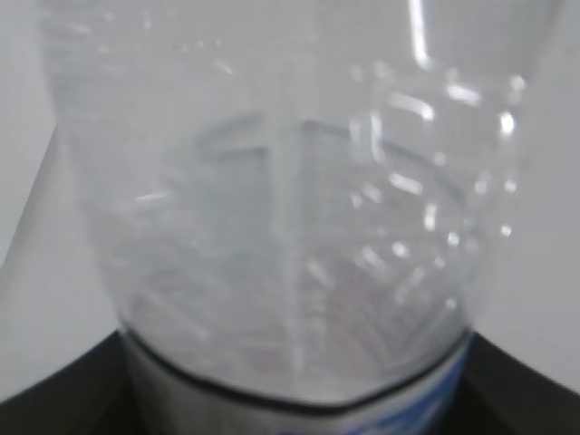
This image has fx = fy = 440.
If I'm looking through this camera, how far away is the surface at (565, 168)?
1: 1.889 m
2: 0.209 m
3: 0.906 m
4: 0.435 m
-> 2
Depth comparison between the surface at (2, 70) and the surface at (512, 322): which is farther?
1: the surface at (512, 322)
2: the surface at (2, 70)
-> 2
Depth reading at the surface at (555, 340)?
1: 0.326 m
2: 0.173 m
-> 2
